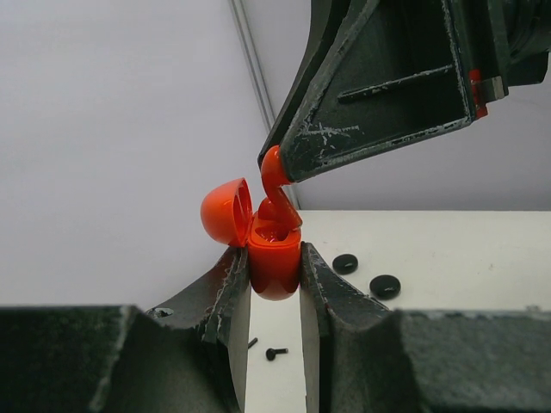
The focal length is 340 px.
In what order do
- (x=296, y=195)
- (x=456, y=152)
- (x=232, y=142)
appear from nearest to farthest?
(x=456, y=152), (x=232, y=142), (x=296, y=195)

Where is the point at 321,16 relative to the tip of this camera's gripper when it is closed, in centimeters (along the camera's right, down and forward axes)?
(2.1, -10.7, 0.5)

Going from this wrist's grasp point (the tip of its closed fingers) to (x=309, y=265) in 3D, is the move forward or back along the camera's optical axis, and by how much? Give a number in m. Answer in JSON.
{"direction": "back", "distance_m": 0.037}

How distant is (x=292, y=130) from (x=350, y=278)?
0.538 m

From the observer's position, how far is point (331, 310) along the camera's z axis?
0.075 meters

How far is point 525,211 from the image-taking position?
2.124ft

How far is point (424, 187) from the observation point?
0.789m

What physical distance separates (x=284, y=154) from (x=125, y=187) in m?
0.605

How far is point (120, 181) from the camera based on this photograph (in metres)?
0.639

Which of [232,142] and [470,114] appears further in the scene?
[232,142]

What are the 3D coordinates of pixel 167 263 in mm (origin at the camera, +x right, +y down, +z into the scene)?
(-230, 114, 715)

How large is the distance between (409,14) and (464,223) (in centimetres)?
64.2

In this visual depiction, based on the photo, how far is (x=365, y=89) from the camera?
4.99 inches

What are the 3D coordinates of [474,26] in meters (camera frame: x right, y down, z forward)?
(0.080, -0.074, 0.134)

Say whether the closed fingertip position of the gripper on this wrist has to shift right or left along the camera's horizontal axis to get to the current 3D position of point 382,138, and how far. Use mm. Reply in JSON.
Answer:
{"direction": "right", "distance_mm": 41}

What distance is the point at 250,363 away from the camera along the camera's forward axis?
49.3 centimetres

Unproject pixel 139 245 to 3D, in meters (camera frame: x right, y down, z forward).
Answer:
(-0.272, 0.071, 0.669)

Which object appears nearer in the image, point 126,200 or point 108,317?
point 108,317

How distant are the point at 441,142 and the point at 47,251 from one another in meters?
0.783

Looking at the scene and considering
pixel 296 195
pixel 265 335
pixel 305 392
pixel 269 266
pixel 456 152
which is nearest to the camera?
pixel 269 266

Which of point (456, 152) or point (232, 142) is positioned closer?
point (456, 152)

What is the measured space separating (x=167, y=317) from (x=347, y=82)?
0.102 metres

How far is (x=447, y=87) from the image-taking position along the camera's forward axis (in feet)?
0.428

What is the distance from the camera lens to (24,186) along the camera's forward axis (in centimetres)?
52.4

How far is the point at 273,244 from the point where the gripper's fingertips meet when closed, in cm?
2.8

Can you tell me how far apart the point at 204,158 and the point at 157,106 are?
6.12 inches

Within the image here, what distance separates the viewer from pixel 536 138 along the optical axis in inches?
24.64
